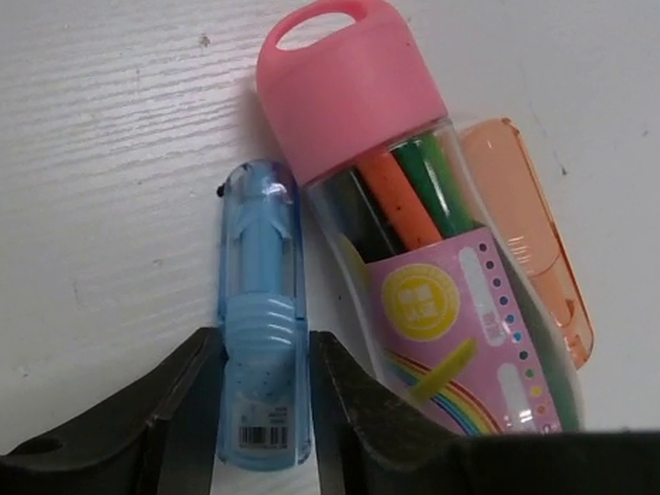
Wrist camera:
Q1. Would you mind estimating how wide the pink cap at column 342, row 95 is in m? Reply in plain English.
A1. Best guess: 0.04 meters.

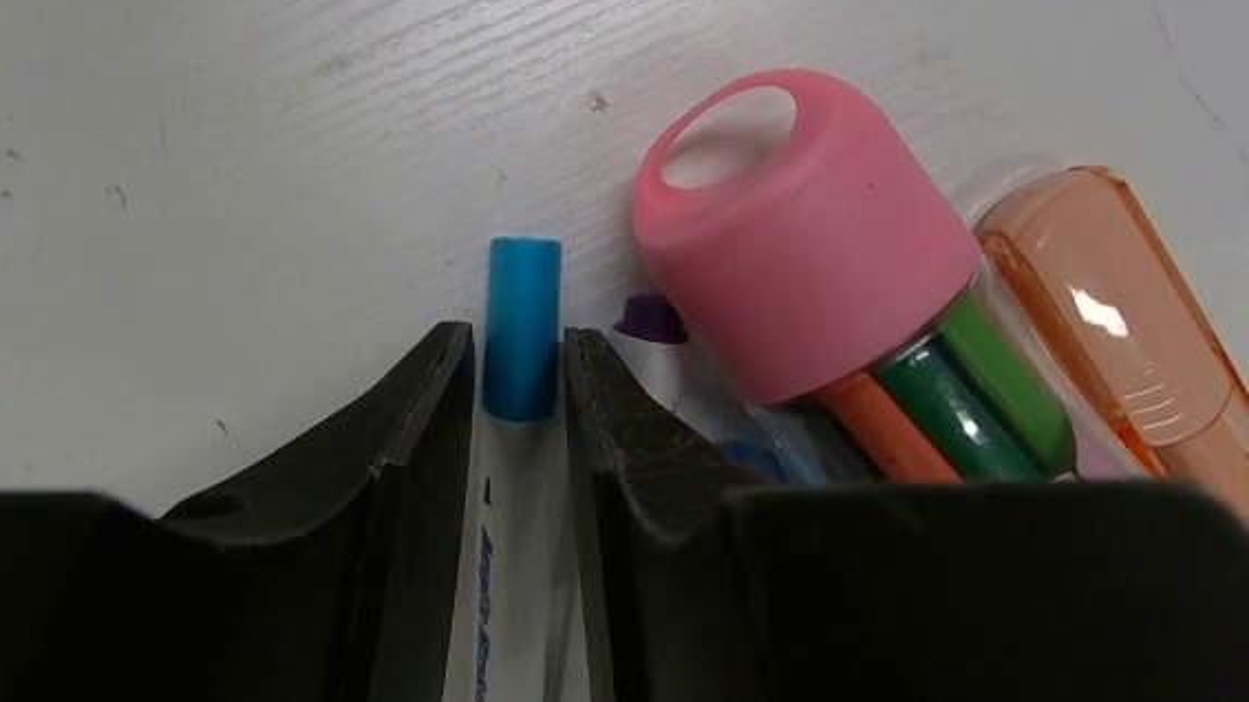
Q2. Would you mind estimating how wide the blue cap at column 526, row 268 is in m? Reply in plain English.
A2. Best guess: 0.01 meters.

